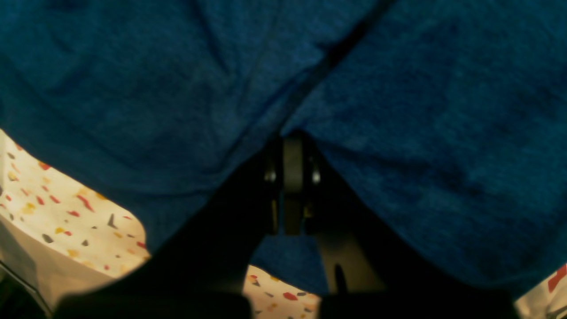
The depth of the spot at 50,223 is 0.243 m.
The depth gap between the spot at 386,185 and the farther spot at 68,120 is 0.027 m.
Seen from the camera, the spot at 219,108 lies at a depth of 0.106 m.
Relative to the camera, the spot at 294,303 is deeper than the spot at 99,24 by 0.126 m.
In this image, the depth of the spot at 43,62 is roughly 0.111 m.
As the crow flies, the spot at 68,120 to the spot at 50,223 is 0.184 m.
